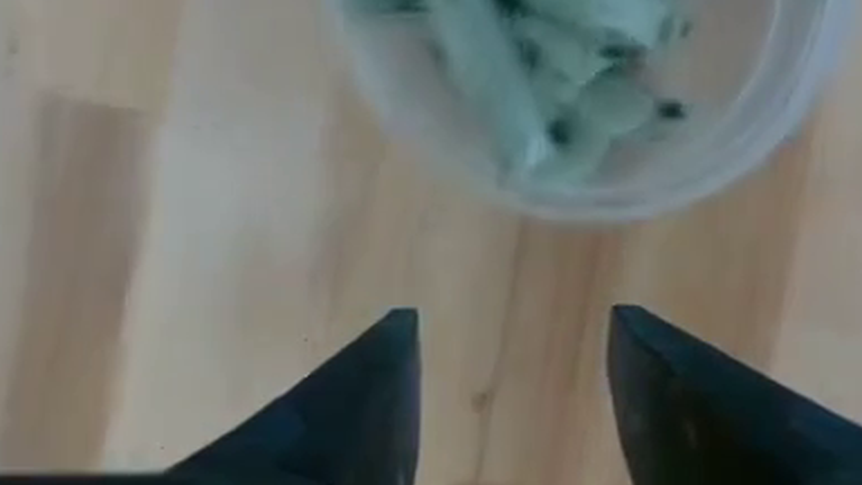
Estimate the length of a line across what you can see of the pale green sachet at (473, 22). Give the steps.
Physical span: about 1.2 cm
Endpoints: (439, 38), (496, 13)
Span in pixels = sqrt((496 - 439)^2 + (38 - 13)^2) = 62 px
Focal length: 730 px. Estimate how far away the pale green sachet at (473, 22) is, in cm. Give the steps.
Distance from the camera = focal length * physical span / span in pixels = 730 * 1.2 / 62 = 14.1 cm
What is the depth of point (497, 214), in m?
0.196
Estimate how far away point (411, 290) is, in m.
0.194
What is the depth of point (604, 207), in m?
0.145
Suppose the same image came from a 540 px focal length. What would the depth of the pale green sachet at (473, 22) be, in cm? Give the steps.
Distance from the camera = focal length * physical span / span in pixels = 540 * 1.2 / 62 = 10.5 cm
